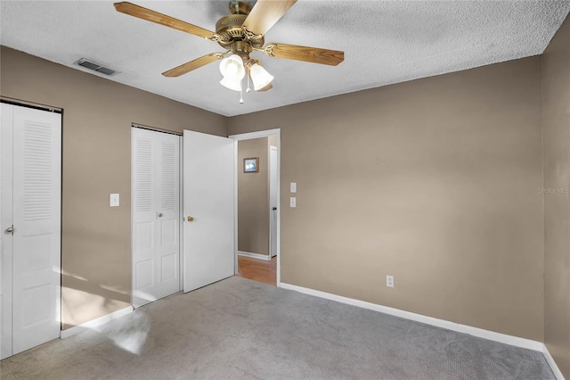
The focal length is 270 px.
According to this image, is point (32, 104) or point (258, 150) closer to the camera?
point (32, 104)

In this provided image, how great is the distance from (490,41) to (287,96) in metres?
1.92

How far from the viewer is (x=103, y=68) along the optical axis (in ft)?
7.99

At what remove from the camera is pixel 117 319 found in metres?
2.71

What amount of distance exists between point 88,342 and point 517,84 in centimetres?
421

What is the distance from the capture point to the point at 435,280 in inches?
102

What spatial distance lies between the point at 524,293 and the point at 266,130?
10.3 feet

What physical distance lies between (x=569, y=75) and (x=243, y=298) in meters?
3.36

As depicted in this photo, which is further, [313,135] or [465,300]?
[313,135]

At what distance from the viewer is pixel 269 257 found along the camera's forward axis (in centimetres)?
493

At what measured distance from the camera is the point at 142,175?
9.97 feet

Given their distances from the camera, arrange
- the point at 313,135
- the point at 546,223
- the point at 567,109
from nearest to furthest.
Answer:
the point at 567,109 → the point at 546,223 → the point at 313,135

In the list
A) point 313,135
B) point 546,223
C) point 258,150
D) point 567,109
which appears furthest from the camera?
point 258,150

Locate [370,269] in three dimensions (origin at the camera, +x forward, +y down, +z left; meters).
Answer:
(2.94, 0.86, -0.92)

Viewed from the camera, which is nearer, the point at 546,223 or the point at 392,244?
the point at 546,223

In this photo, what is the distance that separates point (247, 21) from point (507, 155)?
2343 millimetres

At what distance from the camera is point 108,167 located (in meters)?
2.71

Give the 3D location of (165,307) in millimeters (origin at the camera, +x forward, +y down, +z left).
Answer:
(2973, 1277, 1306)

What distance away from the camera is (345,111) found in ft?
10.2

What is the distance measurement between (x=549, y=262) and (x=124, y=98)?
13.2 feet

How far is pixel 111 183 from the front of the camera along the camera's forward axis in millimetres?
2746

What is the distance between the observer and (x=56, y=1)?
5.18 ft

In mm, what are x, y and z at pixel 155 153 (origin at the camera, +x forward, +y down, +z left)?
(3174, -420, 1508)
